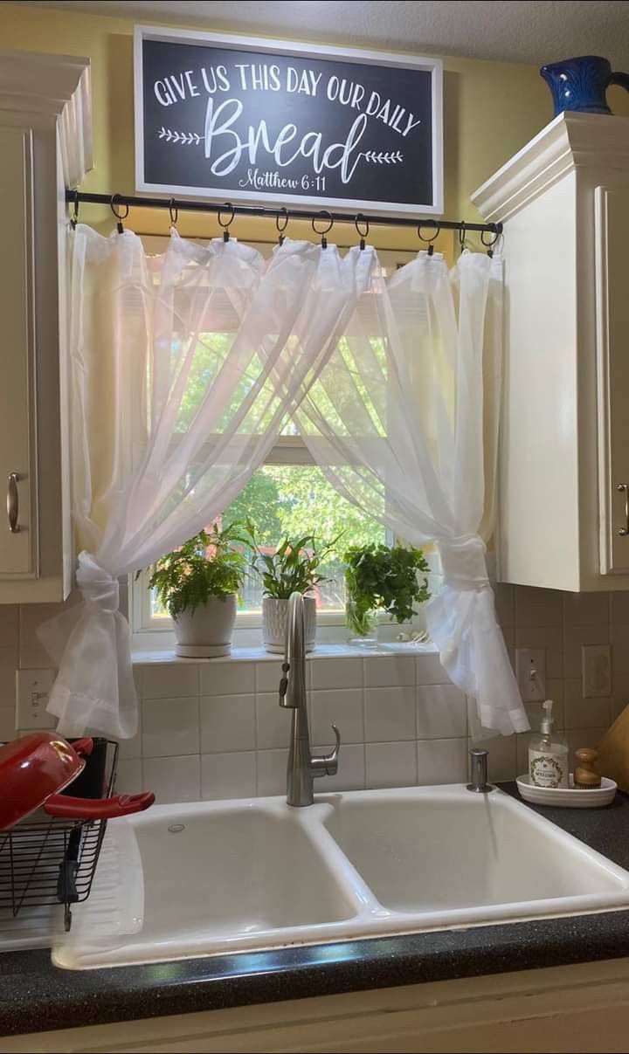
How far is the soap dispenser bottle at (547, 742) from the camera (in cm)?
184.2
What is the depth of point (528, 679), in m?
2.018
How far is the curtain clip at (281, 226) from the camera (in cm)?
187.9
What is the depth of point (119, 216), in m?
1.791
